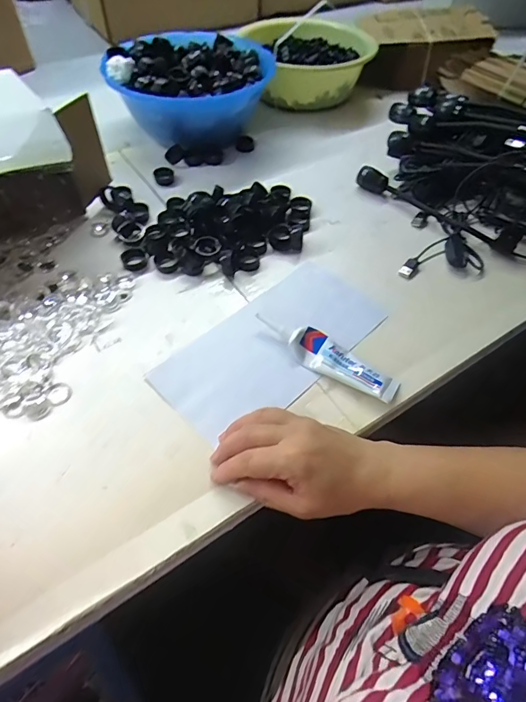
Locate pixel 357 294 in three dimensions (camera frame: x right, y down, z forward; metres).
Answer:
(0.108, -0.065, 0.481)

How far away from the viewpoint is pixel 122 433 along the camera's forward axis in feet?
1.203

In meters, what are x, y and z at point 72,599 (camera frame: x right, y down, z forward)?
(-0.132, 0.172, 0.292)

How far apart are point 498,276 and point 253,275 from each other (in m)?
0.288

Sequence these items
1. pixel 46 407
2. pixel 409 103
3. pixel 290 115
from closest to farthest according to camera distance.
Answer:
pixel 46 407
pixel 409 103
pixel 290 115

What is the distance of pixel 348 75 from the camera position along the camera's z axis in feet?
2.179

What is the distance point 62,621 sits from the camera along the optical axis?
0.283 meters

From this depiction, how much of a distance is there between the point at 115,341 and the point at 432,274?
14.08 inches

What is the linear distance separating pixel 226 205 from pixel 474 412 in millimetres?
631

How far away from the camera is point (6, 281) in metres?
0.458

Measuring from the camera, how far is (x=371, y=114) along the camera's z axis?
2.517ft

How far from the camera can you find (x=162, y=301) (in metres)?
0.455

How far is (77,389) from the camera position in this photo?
0.389 metres

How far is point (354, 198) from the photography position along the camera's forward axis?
1.890ft

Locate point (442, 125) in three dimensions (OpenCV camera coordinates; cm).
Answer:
(24.8, -31.0, 58.1)

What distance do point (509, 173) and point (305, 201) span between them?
0.255 meters

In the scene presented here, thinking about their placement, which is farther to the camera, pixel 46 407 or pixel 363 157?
pixel 363 157

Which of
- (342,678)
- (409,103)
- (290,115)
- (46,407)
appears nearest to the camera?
(342,678)

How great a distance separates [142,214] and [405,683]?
1.717 ft

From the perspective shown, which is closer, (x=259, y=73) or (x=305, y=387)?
(x=305, y=387)

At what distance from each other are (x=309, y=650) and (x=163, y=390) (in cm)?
25.8

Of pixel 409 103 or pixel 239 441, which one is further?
pixel 409 103

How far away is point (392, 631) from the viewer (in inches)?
11.73
